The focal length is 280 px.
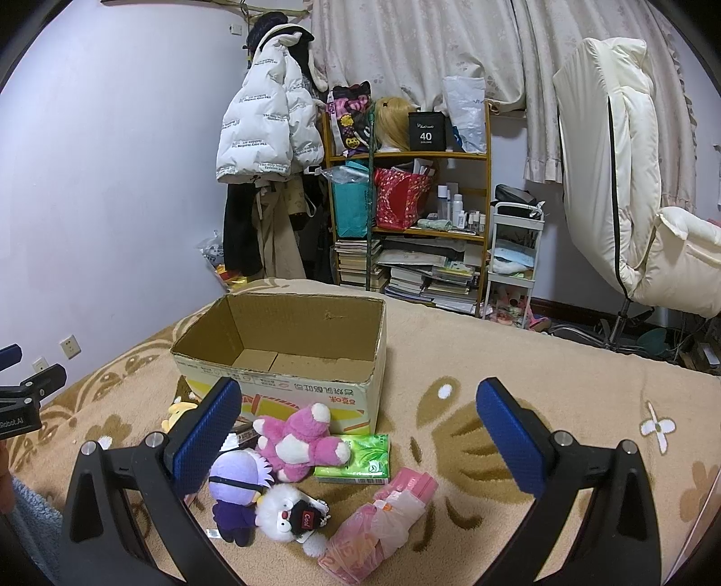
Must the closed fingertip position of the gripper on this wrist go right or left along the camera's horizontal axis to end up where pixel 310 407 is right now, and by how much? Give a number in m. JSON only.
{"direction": "left", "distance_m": 0.045}

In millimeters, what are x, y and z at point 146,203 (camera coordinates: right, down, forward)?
(-967, -433, 936)

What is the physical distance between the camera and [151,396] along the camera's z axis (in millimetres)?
342

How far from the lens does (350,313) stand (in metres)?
0.37

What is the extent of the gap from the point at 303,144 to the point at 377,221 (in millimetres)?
450

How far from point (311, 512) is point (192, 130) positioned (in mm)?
1530

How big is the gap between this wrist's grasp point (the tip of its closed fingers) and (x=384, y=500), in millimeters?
174

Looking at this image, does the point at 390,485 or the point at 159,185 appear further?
the point at 159,185

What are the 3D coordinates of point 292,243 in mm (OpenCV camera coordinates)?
(-316, -261, 1266)

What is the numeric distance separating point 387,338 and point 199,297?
3.962 ft

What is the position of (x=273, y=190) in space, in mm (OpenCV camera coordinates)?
(-382, -483, 1136)

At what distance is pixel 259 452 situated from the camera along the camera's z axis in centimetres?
24.5

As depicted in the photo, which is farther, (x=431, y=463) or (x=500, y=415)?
(x=431, y=463)

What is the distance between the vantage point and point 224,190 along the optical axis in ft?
4.14

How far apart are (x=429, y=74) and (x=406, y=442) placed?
1.27 m

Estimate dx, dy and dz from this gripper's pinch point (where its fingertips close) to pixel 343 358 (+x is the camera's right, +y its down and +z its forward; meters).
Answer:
(-0.025, 0.052, 0.281)

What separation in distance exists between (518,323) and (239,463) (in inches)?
44.99

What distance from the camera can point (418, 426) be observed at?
0.31 meters

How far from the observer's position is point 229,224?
3.724ft

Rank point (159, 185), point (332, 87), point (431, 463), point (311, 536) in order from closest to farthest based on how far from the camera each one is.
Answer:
point (311, 536) → point (431, 463) → point (159, 185) → point (332, 87)

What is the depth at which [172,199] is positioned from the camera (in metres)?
1.04

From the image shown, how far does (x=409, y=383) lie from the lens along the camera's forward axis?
1.218 ft

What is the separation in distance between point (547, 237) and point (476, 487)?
1222 millimetres

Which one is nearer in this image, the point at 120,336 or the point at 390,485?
the point at 390,485

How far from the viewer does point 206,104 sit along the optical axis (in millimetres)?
1013

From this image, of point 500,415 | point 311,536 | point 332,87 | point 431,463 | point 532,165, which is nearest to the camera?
point 500,415

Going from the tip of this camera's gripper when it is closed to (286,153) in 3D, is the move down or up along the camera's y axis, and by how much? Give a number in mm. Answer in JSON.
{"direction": "up", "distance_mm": 582}
